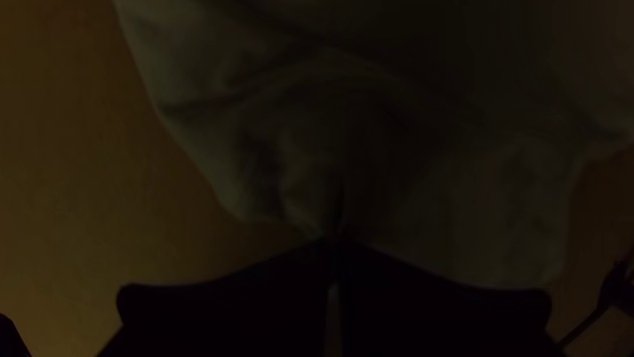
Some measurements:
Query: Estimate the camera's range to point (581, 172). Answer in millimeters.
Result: Its depth is about 146 millimeters.
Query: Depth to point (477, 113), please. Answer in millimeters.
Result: I'd say 122 millimeters.
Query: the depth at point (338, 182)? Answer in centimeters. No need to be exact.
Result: 12 centimeters from the camera.
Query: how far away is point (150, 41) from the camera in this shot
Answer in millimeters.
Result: I'd say 100 millimeters.
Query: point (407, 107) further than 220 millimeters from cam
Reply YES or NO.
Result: NO.
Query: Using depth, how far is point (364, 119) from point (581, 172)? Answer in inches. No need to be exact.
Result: approx 6 inches
